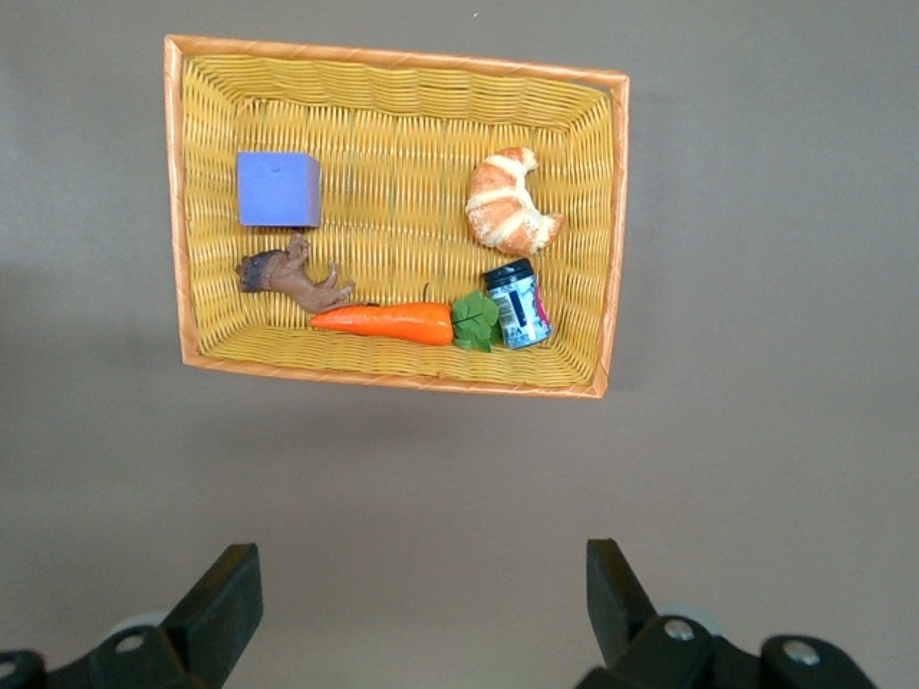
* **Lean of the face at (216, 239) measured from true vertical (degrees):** 22 deg
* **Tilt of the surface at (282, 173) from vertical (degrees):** 86 deg
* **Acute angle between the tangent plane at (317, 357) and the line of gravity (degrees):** 31 deg
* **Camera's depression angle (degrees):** 81 deg
